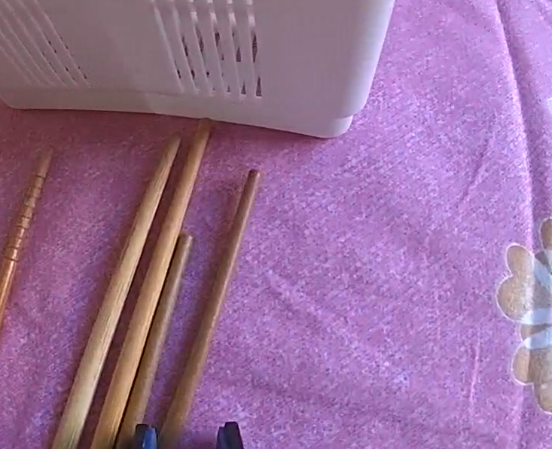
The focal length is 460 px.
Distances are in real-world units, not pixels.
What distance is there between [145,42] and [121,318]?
3.16 inches

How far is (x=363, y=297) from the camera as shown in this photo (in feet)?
0.442

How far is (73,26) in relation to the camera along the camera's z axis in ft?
0.354

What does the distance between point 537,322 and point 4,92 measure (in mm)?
198

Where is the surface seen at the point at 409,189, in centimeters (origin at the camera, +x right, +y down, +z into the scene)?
(4.3, -1.3, 14.7)

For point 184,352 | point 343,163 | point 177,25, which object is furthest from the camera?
point 343,163

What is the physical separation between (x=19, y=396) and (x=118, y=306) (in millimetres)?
45

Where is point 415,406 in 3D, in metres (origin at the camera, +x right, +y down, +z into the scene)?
(0.042, 0.050, 0.123)

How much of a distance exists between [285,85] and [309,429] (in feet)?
0.312

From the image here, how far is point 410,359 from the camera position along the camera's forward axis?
0.421 feet

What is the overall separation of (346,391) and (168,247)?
0.219 feet

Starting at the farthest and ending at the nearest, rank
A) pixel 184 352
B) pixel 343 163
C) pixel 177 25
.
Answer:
pixel 343 163
pixel 184 352
pixel 177 25

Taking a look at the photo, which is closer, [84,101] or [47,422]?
[47,422]

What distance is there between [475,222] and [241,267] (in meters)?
0.078

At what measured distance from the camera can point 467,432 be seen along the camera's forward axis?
12.1 centimetres

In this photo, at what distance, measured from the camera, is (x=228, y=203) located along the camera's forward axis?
0.144 meters

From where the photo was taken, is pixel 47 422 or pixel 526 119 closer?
pixel 47 422

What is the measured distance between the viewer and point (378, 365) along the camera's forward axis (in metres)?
0.127

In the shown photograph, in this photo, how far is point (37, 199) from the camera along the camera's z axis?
143mm

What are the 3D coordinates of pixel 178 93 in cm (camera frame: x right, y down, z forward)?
(-2.8, -4.1, 13.7)

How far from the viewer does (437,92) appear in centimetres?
16.2

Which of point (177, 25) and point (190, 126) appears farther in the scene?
point (190, 126)

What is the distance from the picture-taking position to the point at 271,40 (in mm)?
107
